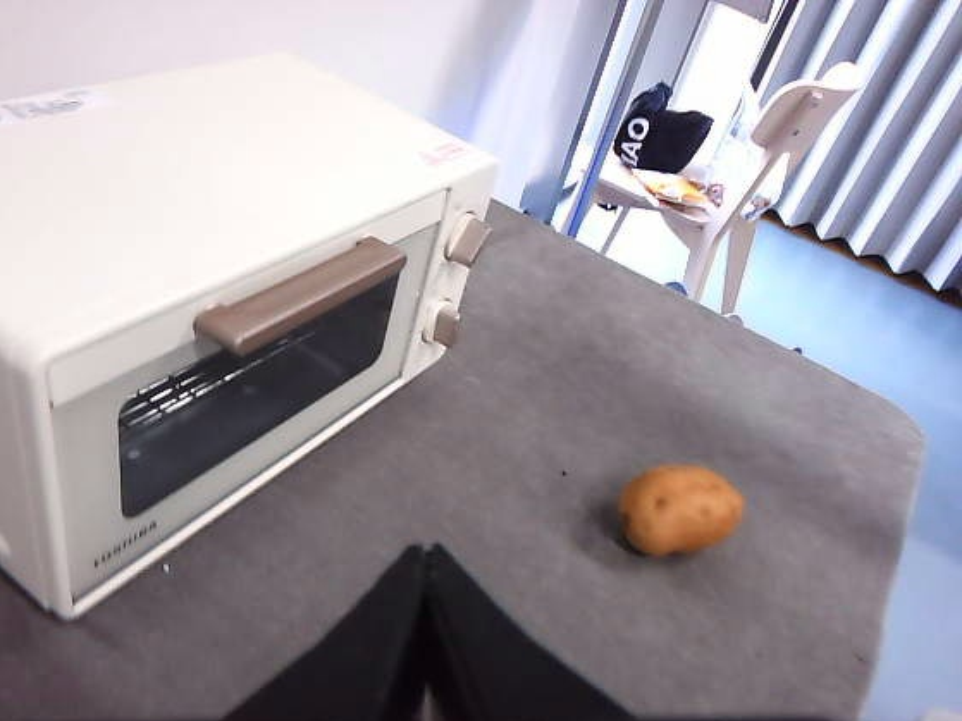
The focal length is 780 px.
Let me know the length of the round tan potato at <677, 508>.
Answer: 3.5in
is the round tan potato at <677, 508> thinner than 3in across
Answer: yes
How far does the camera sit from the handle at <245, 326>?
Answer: 14.3in
